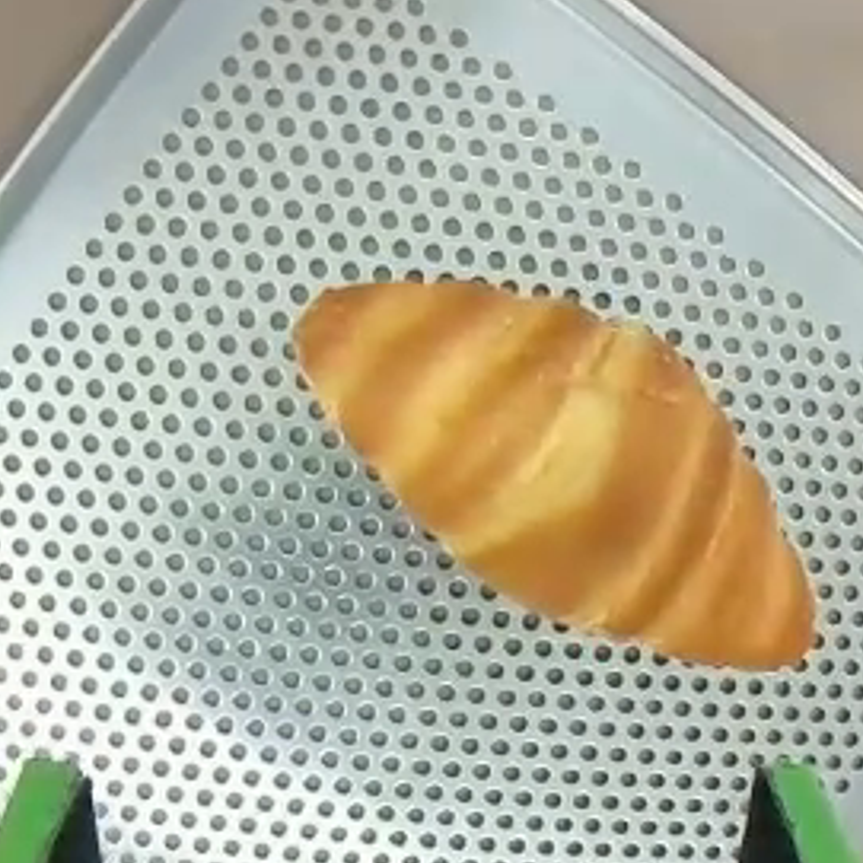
### Relative to the camera, where is the croissant? Axes are x forward, y right, z up; units are mm.
242, 27, 5

